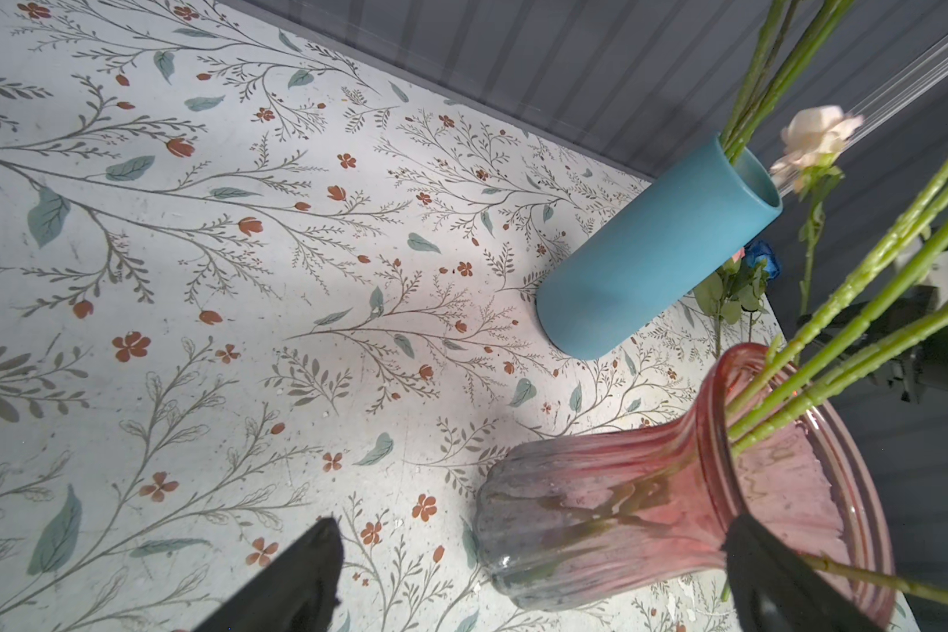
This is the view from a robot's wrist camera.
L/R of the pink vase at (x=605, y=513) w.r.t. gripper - Right
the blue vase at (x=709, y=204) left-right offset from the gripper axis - Right by 119 millimetres
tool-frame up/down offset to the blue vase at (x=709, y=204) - Up by 31 millimetres
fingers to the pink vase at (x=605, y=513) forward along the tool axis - 71 millimetres
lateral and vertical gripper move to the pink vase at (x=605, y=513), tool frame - Right by 36 millimetres and down by 85 millimetres
